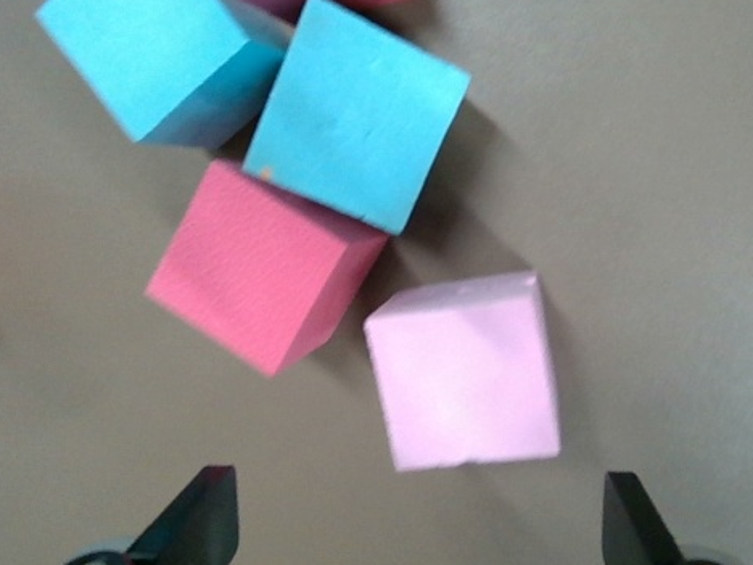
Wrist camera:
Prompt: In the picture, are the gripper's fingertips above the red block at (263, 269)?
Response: No.

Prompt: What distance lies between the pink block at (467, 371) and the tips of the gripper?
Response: 6.6 cm, roughly.

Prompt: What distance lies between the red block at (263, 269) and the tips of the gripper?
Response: 11.0 cm, roughly.

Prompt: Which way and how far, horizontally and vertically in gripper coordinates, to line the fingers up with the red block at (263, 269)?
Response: It's 6.3 cm to the left and 5.6 cm up in the gripper's frame.

